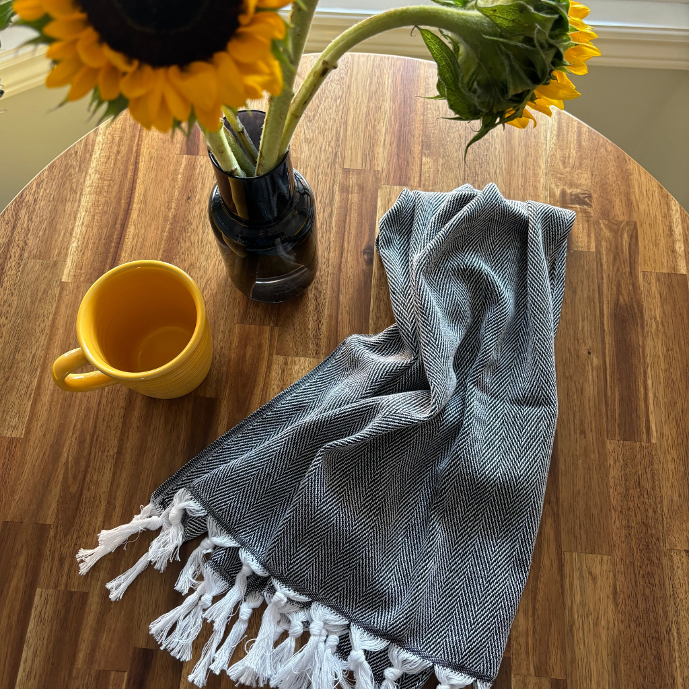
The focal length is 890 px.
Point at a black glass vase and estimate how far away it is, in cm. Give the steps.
Pixel: (264, 226)
Opposite edges: (242, 110), (280, 300)
Span in the image = √((280 - 242)² + (300 - 110)²) = 194 px
Real span ≈ 14.5 cm
Distance = focal length · real span / span in the image = 890 · 14.5 / 194 = 66.5 cm
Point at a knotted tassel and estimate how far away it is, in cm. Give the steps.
Pixel: (161, 541)
Opposite edges: (114, 599), (194, 498)
Span in the image = √((194 - 114)² + (599 - 498)²) = 129 px
Real span ≈ 10.1 cm
Distance = focal length · real span / span in the image = 890 · 10.1 / 129 = 69.7 cm
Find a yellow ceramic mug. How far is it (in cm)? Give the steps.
Pixel: (140, 334)
Opposite edges: (52, 373), (204, 305)
Span in the image = √((204 - 52)² + (373 - 305)²) = 167 px
Real span ≈ 12.8 cm
Distance = focal length · real span / span in the image = 890 · 12.8 / 167 = 68.2 cm
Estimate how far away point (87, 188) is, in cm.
80.1
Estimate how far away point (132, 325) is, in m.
0.71
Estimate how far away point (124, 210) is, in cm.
79.4
